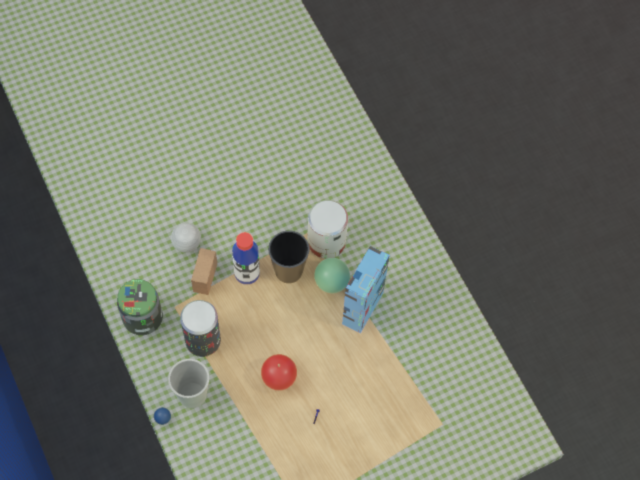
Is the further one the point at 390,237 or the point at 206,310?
the point at 390,237

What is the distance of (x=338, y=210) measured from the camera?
7.522ft

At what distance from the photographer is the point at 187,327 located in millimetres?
2173

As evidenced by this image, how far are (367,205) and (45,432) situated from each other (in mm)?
1121

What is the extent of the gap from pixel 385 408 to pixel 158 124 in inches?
29.10

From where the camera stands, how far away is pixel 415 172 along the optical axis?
3.37 m

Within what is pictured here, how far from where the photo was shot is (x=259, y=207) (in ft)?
7.93

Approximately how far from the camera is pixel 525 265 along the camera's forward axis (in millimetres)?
3261

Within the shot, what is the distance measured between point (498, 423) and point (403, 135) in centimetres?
134.0

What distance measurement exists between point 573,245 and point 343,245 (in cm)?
112.8

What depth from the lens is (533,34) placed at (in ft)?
11.74

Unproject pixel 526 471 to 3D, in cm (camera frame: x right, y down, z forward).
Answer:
(36.7, 41.1, 220.2)

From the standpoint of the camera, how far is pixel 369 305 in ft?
7.36

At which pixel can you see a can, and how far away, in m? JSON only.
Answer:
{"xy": [327, 229], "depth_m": 2.275}

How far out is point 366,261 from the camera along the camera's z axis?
2.18 metres

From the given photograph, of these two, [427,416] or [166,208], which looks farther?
[166,208]

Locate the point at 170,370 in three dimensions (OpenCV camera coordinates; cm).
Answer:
(-26.2, 22.9, 217.0)

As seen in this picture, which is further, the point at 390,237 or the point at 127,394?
the point at 127,394
